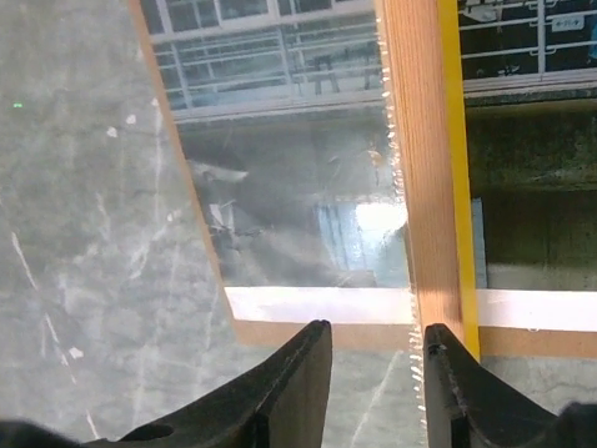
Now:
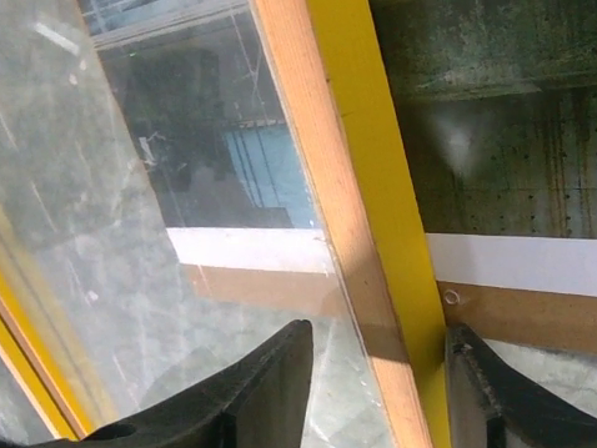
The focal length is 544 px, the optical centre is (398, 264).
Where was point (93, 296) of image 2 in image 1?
[75, 353]
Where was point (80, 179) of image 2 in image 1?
[92, 231]
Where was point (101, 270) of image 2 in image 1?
[97, 325]
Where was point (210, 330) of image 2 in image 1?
hidden
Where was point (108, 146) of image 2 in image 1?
[144, 198]
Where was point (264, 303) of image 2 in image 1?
hidden
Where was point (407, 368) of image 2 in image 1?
hidden
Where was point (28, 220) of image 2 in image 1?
out of view
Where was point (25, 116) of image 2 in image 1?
[26, 170]
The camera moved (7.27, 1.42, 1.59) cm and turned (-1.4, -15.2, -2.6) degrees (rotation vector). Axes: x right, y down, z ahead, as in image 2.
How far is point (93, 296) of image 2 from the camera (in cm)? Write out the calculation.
Same point in image 1: (75, 353)
Lens distortion: small
Without the rotation = (75, 353) rotated by (1.4, 15.2, 2.6) degrees = (245, 320)
Parallax in x = 245 - 93 = 152 px
Pixels from centre = 245 - 398 = -153 px
Depth = (focal length × move right - pixels from centre × move ahead) / parallax = (544 × 7.27 - (-153) × 1.59) / 152 = (3954.88 - (-243.27)) / 152 = 4198.15 / 152 = 27.6 cm
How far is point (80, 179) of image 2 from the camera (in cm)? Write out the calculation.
Same point in image 1: (92, 231)
Lens distortion: small
Without the rotation = (92, 231) rotated by (1.4, 15.2, 2.6) degrees = (262, 212)
Parallax in x = 262 - 80 = 182 px
Pixels from centre = 262 - 398 = -136 px
Depth = (focal length × move right - pixels from centre × move ahead) / parallax = (544 × 7.27 - (-136) × 1.59) / 182 = (3954.88 - (-216.24)) / 182 = 4171.12 / 182 = 22.9 cm
